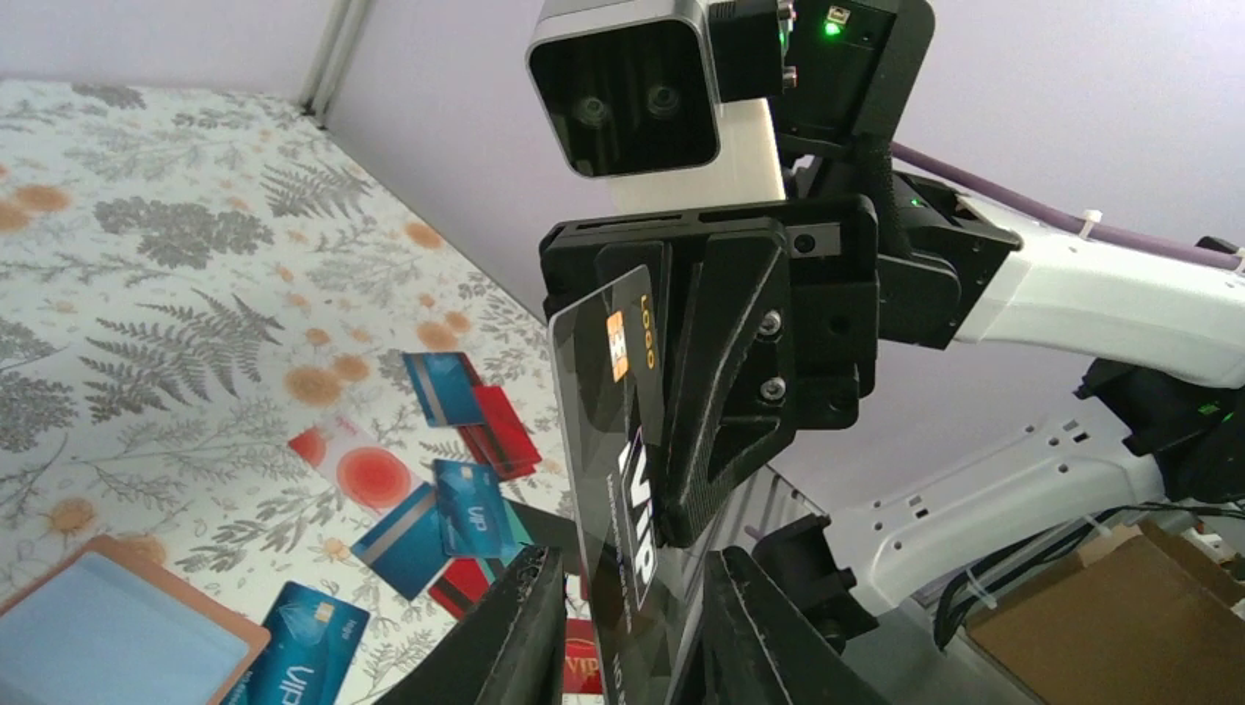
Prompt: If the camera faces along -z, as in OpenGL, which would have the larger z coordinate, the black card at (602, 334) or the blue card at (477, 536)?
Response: the black card

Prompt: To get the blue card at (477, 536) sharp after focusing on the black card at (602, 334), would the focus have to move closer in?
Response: no

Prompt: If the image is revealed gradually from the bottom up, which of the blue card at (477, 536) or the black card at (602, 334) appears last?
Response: the black card

